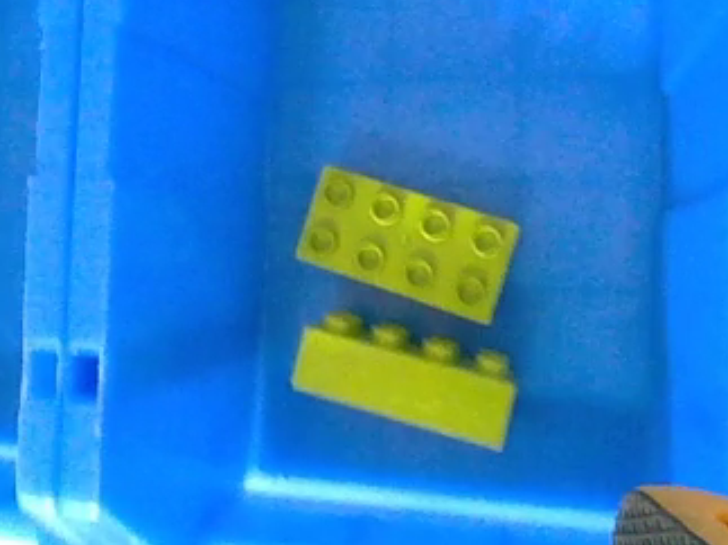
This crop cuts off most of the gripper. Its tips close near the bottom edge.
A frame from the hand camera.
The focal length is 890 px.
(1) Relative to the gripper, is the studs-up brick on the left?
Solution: No.
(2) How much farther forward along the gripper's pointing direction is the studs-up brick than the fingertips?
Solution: 177 millimeters along the approach axis.
